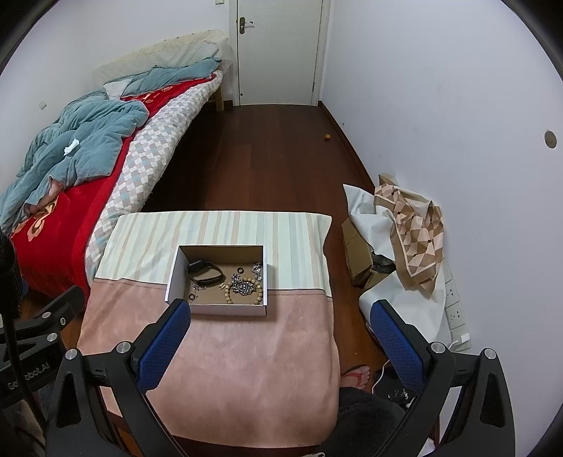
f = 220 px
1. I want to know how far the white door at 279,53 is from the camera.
roughly 61.7 in
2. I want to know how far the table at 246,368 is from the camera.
roughly 13.5 in
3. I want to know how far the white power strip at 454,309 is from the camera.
roughly 22.5 in
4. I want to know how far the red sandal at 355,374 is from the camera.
roughly 26.3 in
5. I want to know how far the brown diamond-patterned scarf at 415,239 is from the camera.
roughly 27.5 in
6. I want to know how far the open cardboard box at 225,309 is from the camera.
roughly 14.4 in
